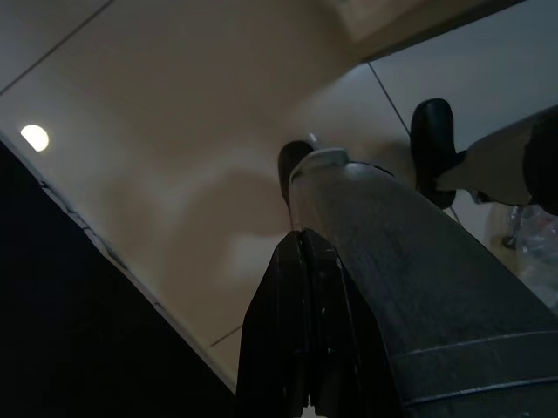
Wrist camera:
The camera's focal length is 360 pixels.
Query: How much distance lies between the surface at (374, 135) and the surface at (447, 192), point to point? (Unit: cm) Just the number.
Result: 15.3
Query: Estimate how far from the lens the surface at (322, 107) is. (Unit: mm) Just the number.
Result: 573
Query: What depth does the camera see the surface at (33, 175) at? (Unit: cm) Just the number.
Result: 55.4
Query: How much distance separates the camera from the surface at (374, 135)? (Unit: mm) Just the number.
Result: 592
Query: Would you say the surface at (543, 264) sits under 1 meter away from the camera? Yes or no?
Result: Yes.
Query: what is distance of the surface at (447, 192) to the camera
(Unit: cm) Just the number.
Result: 58.3
